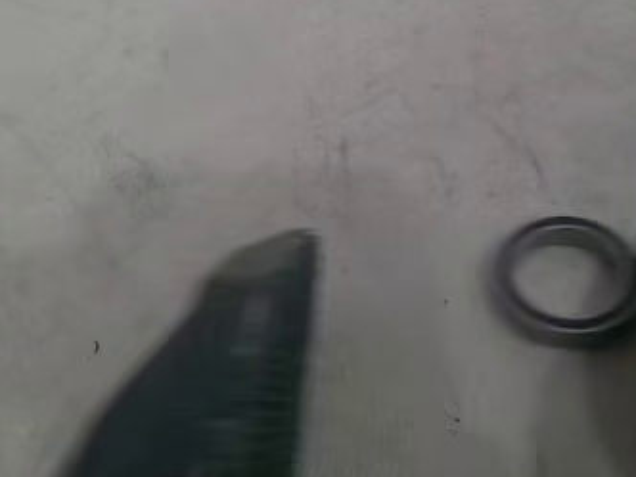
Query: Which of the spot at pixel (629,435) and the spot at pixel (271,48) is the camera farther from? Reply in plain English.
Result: It's the spot at pixel (271,48).
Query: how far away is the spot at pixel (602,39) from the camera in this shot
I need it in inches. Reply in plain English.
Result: Roughly 5.1 inches from the viewpoint.
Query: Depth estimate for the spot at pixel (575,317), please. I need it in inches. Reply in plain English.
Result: Maybe 3.8 inches.
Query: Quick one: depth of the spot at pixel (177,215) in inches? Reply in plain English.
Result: It's roughly 4.6 inches from the lens.
